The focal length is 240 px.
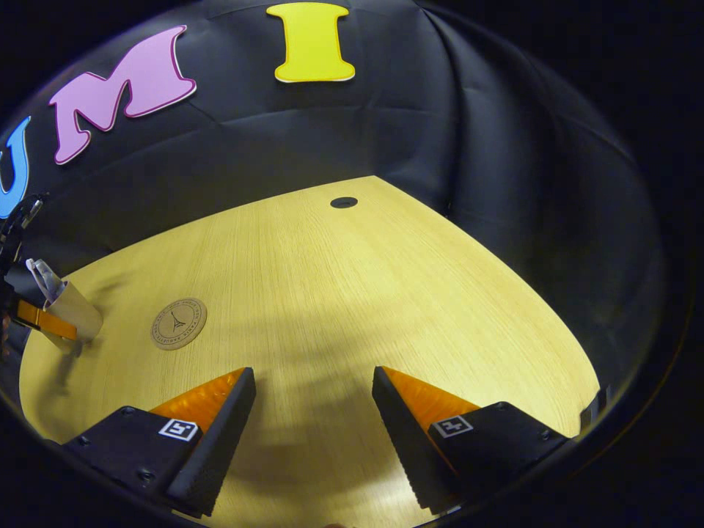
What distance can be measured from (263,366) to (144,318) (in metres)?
0.219

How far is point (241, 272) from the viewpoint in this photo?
311mm

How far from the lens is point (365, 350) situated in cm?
20.6

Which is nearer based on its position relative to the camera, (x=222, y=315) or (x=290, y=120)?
(x=222, y=315)

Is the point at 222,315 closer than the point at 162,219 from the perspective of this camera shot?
Yes

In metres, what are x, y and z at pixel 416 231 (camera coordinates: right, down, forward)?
(0.102, -0.058, 0.362)

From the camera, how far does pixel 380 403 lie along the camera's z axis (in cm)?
12.1

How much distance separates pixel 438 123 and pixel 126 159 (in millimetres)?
720

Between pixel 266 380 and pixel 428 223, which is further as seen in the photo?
pixel 428 223

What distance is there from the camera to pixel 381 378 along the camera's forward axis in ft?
0.430

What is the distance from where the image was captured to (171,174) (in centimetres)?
35.4

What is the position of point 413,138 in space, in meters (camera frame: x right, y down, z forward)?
(0.168, -0.354, 0.506)

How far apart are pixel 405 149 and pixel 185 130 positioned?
50.2 centimetres

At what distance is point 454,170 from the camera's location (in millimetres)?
529

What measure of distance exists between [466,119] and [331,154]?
1.158ft

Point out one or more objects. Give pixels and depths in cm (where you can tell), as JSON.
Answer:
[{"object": "cup", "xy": [78, 312]}, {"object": "coaster", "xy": [178, 323], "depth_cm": 23.2}]

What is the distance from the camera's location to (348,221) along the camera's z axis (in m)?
0.400

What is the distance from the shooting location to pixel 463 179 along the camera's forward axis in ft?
1.670
